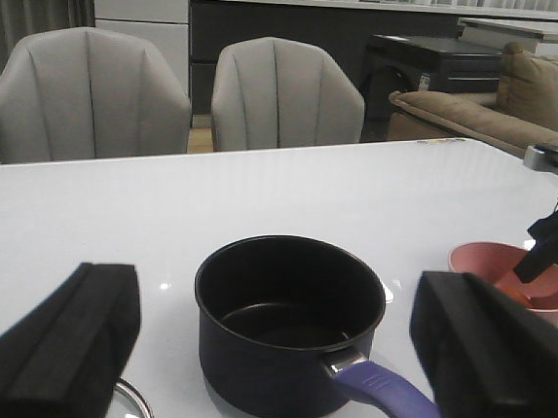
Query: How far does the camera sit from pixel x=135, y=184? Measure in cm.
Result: Approximately 79.4cm
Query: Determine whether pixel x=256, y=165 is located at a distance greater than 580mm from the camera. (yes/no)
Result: Yes
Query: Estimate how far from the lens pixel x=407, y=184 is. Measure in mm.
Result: Approximately 889mm
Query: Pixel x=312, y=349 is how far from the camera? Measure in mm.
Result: Approximately 358mm
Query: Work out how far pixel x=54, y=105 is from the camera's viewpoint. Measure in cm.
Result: Approximately 121.2cm
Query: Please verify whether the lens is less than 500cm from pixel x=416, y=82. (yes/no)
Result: Yes
